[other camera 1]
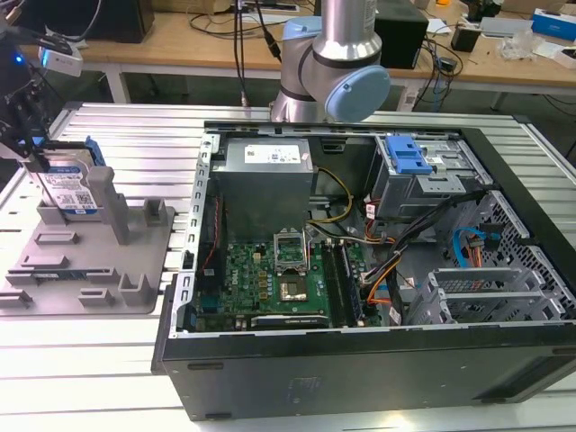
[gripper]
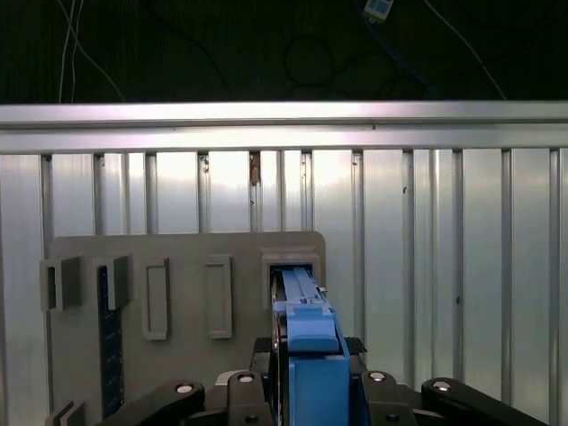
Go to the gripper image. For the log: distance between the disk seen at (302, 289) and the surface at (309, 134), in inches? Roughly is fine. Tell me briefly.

My estimate is 6 inches.

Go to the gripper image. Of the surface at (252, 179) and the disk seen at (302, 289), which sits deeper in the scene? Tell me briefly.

The surface at (252, 179), I'd say.

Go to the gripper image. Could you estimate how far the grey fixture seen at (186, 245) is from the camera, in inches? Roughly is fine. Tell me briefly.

Estimated at 11 inches.

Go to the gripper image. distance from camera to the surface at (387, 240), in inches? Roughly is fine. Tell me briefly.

Close to 11 inches.

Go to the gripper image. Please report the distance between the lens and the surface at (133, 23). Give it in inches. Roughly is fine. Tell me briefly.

Its depth is about 43 inches.

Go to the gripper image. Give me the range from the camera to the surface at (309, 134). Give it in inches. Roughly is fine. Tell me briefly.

Somewhere near 11 inches.

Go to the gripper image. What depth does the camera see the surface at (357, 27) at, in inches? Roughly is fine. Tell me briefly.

Around 44 inches.

